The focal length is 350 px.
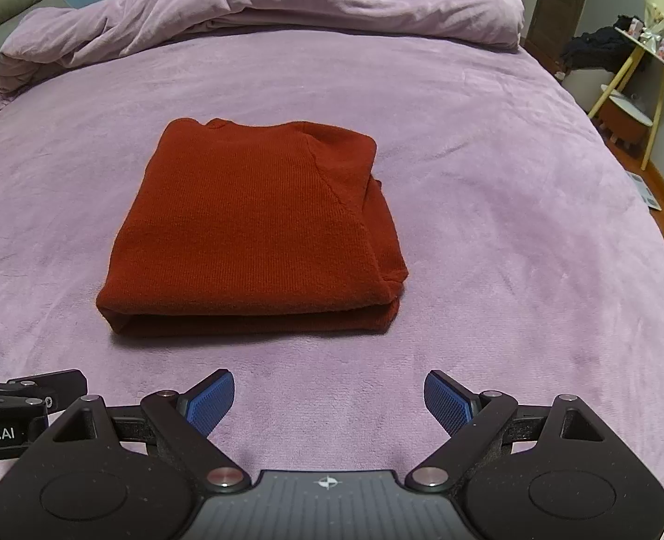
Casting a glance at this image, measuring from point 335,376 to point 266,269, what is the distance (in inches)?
3.33

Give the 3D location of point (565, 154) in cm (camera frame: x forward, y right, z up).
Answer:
(39.8, 33.6, 17.3)

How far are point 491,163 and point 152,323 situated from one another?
390 millimetres

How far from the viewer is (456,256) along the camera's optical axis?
11.28 inches

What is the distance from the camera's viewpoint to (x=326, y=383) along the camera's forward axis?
21.9 cm

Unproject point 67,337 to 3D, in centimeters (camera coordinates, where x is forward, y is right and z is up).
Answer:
(23.1, -22.9, -5.4)

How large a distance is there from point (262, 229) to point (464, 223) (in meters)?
0.189

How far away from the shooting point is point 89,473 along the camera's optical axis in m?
0.045

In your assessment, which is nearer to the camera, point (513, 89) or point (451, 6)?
point (513, 89)

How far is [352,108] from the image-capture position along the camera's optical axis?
429 millimetres

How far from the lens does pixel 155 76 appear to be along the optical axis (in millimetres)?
541

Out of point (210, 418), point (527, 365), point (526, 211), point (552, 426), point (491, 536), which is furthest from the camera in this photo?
point (526, 211)

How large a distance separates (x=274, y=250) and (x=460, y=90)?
45.4 centimetres

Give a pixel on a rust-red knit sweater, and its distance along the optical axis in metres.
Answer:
(254, 229), 0.240 metres

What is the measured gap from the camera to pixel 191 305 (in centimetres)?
21.6

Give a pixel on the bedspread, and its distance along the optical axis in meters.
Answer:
(487, 210), 0.323 meters

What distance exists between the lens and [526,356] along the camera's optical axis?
0.226 metres

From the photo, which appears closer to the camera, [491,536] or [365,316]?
[491,536]

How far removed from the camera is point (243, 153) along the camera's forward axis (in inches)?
11.60
